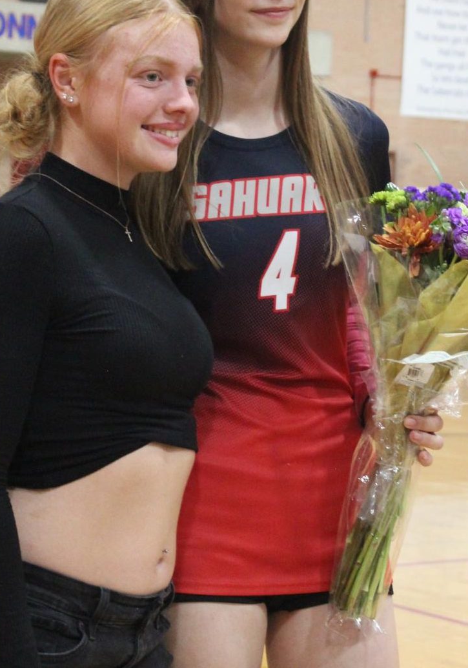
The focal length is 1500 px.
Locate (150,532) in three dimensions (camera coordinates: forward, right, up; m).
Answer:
(1.60, -0.09, -0.21)

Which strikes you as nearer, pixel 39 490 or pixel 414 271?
pixel 39 490

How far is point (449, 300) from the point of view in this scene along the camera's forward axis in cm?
182

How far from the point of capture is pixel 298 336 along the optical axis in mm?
1895

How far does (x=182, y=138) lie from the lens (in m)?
1.78

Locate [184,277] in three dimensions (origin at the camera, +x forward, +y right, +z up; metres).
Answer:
(1.85, -0.06, 0.07)

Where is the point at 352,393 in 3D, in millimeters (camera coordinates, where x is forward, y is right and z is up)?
(1996, 158, -80)

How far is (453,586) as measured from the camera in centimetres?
474

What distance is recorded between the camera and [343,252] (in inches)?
73.1

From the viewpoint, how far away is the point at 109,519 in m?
1.56

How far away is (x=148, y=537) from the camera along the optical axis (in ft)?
5.23

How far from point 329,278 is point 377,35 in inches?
587

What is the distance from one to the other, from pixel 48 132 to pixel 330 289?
454mm

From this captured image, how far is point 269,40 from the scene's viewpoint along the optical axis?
1.90 m

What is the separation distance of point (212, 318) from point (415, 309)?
0.25 m

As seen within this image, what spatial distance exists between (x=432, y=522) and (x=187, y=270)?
4052 millimetres

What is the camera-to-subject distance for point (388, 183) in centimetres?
201

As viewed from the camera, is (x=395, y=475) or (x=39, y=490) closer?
(x=39, y=490)

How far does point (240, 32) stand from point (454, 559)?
3.50 meters

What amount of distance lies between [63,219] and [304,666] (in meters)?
0.67
